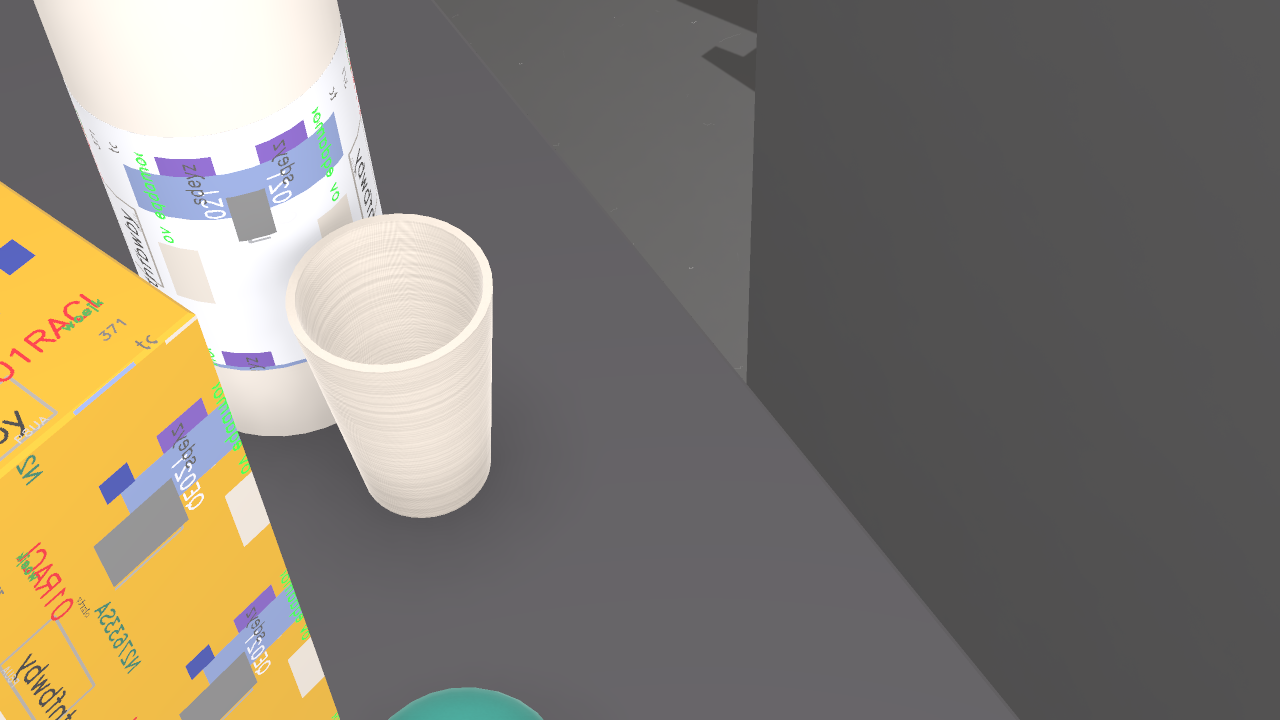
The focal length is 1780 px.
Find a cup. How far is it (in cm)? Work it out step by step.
Position in the image: (394, 318)
Opposite edges: (327, 401), (491, 324)
Span in pixels = √((491 − 327)² + (401 − 324)²) = 181 px
Actual span ≈ 6.0 cm
Depth = focal length × actual span ÷ span in pixels = 1780 × 6.0 ÷ 181 = 59.0 cm
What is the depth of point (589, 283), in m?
0.700
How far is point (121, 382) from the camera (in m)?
0.297
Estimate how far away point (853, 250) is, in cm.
132.1
